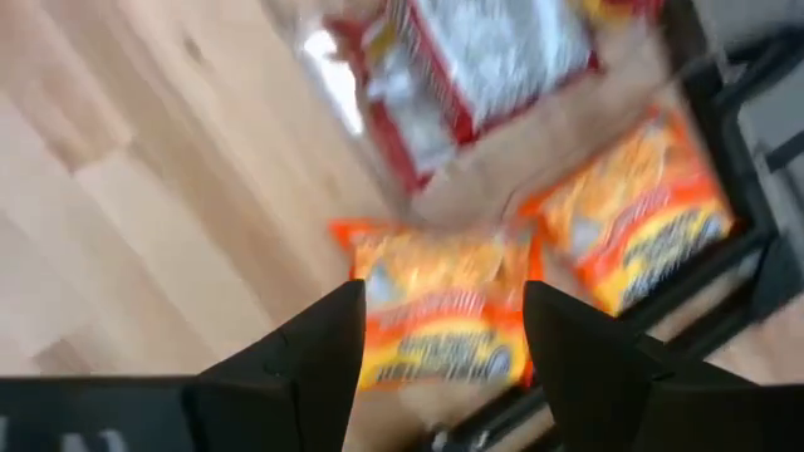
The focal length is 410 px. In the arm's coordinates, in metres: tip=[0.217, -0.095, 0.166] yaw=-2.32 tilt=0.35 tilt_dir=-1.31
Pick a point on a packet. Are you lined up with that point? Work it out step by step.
Packet: at (445, 278)
Going straight down, the gripper lands at: (387, 248)
Gap right in the image ≈ 0.032 m
Gap up in the image ≈ -0.017 m
Image right, in the arm's axes = (cos(yaw), sin(yaw)) = (cos(-2.32), sin(-2.32)) = (-0.681, -0.732)
Image up, in the arm's axes = (-sin(yaw), cos(yaw)) = (0.732, -0.681)
Move = gap right · image right + gap up · image up = 0.032 · (-0.681, -0.732) + (-0.017) · (0.732, -0.681) = (-0.034, -0.012) m
New position = tip + move = (0.217, -0.095) + (-0.034, -0.012) = (0.183, -0.107) m
Distance to move = √((-0.034)² + (-0.012)²) = 0.036 m
Lined up (within 0.02 m)? 0.036 ≥ 0.02, so no
